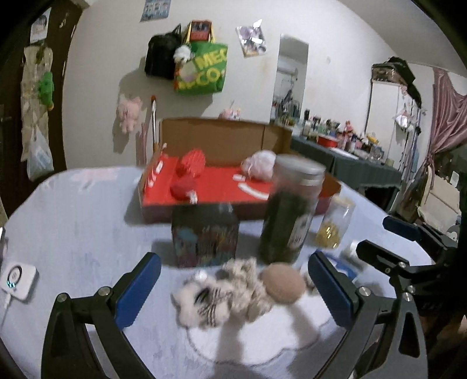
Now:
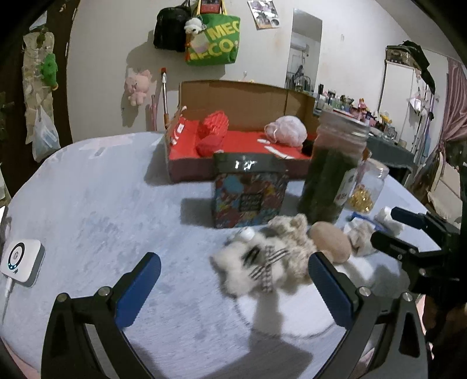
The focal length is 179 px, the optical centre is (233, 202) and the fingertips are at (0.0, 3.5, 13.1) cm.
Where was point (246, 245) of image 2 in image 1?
[199, 286]
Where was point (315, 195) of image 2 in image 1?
[271, 238]
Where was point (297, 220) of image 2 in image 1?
[247, 265]
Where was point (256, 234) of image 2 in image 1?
[208, 277]
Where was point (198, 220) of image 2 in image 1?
[165, 259]
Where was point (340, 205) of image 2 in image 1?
[295, 248]
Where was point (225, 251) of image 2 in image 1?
[181, 290]
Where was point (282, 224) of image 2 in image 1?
[233, 267]
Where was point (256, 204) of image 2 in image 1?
[211, 250]
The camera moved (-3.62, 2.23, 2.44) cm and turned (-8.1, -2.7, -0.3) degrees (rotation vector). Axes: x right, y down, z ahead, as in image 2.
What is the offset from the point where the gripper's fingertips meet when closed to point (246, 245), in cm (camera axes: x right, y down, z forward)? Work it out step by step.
In image 1: (199, 286)
Lens distortion: too large to triangulate
Depth by eye: about 14.3 cm
Right of the camera: about 1.0 cm
Down from the camera: about 3.6 cm
Offset = (right, down, depth) - fingertips = (1.0, 3.6, 14.3) - (0.0, 3.5, 13.1) = (1.0, 0.1, 1.2) cm
Between the fingers? maybe
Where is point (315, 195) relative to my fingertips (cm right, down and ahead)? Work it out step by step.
In image 1: (271, 238)
Lens distortion: too large to triangulate
Depth by eye: about 18.0 cm
Right of the camera: about 8.9 cm
Down from the camera: about -0.8 cm
Offset = (right, down, depth) - fingertips = (8.9, -0.8, 18.0) - (0.0, 3.5, 13.1) = (8.9, -4.3, 4.9) cm
Between the fingers? no
